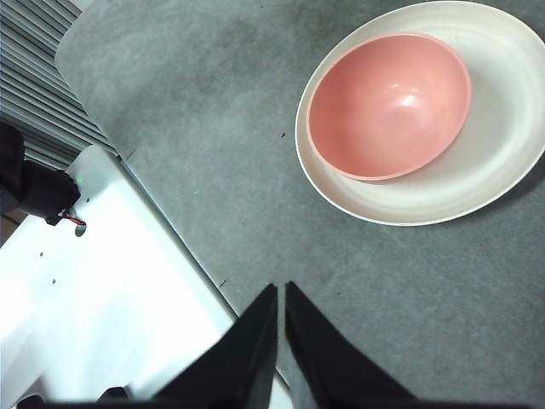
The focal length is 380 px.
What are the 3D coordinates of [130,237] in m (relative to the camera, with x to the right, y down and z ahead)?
(-0.170, 0.039, 0.440)

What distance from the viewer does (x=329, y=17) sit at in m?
0.41

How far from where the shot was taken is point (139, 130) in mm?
492

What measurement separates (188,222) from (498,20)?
33.6 cm

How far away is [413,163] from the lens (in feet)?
1.03

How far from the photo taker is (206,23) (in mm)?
500

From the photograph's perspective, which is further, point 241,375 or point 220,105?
point 220,105

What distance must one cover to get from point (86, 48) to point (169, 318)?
472mm

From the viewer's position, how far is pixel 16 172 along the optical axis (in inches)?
16.52

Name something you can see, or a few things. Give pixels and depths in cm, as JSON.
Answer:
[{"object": "white base panel", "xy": [111, 282], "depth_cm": 43.0}]

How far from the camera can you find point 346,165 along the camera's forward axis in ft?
1.04

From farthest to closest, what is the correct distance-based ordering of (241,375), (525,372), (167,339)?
(167,339), (525,372), (241,375)

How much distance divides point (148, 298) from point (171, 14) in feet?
1.27

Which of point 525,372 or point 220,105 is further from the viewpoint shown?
point 220,105

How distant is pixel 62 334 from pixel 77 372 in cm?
5.3

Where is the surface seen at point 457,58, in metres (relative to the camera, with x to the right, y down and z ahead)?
(0.128, -0.104, 0.277)

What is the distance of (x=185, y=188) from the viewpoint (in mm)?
427

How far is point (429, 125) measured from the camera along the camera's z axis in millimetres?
319
